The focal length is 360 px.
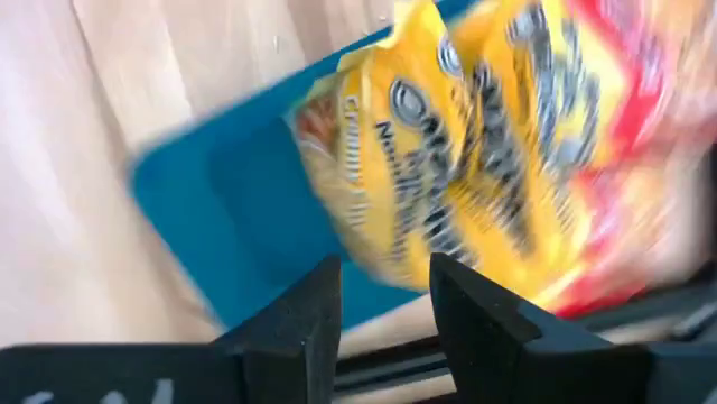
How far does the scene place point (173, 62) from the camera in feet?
0.719

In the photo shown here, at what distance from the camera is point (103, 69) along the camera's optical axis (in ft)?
0.710

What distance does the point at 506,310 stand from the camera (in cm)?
7.0

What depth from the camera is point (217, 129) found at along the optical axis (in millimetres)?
229

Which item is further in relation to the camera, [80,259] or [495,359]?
[80,259]

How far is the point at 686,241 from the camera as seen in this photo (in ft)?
0.835

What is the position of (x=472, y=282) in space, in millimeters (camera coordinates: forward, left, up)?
(84, -27, -18)

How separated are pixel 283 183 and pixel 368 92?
11.8 cm

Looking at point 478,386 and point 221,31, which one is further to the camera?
point 221,31

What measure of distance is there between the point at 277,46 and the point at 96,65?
108mm

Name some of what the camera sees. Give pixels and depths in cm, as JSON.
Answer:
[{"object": "yellow-orange noodle packet", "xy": [449, 146], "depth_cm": 14.4}]

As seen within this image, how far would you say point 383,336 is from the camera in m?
0.266

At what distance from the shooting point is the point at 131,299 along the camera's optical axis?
0.247m

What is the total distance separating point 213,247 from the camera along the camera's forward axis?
24.2 cm

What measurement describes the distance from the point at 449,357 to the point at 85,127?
0.246 meters

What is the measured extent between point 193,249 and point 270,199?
0.062m

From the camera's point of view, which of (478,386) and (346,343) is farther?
(346,343)

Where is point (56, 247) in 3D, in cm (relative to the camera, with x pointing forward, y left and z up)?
(23.5, 19.6, -2.8)
